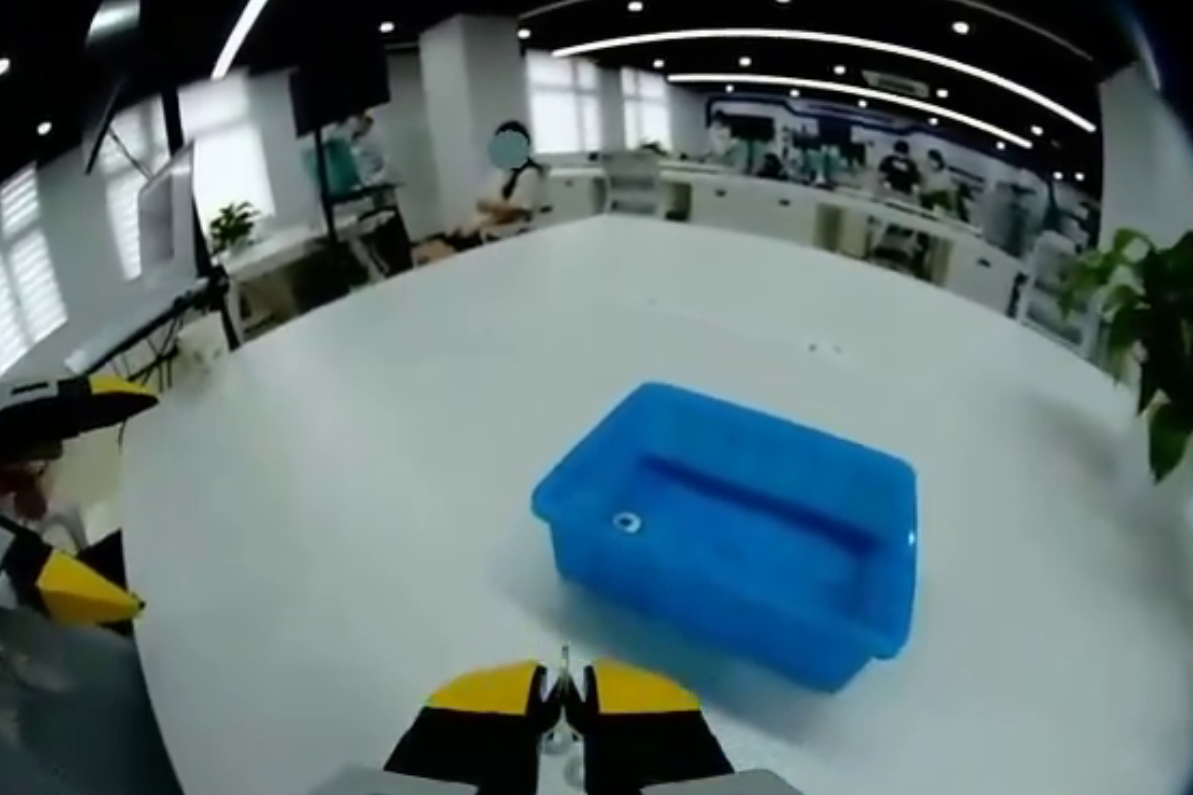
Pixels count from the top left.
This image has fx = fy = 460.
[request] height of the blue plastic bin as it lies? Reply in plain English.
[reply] I'd say 5.1 centimetres.
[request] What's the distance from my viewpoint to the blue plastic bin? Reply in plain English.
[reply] It's 22.2 centimetres away.
